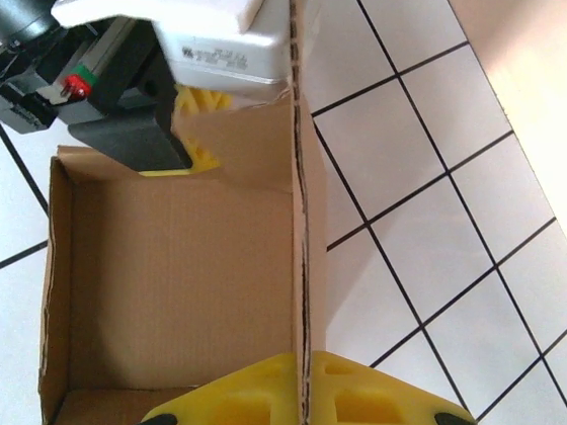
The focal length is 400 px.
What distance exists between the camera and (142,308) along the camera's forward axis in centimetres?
26.9

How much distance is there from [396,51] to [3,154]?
1.050 feet

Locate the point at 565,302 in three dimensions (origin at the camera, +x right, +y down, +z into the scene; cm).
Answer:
(28.4, 9.0, 38.9)

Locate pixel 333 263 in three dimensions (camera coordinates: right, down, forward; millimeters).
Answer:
(40, 41, 317)

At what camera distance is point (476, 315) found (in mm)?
353

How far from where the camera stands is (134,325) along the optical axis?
0.876 feet

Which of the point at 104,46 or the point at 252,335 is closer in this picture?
the point at 104,46

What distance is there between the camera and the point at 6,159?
0.841 feet

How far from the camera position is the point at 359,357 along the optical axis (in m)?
0.31

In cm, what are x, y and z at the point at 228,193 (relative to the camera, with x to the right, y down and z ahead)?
(-3.9, -1.3, 28.6)

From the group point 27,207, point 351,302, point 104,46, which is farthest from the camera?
point 351,302

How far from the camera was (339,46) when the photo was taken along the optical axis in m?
0.35

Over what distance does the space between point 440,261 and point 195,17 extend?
0.31 metres

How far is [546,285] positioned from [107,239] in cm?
39.8

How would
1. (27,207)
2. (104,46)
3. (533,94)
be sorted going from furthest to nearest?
(533,94)
(27,207)
(104,46)

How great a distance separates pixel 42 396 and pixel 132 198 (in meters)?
0.13

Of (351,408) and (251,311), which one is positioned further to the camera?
(251,311)

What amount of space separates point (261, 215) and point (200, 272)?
59mm

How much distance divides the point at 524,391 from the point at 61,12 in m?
0.44

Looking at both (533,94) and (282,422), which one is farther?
(533,94)

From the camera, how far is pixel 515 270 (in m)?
0.37

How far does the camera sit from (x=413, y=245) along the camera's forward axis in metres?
0.34

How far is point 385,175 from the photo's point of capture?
343mm
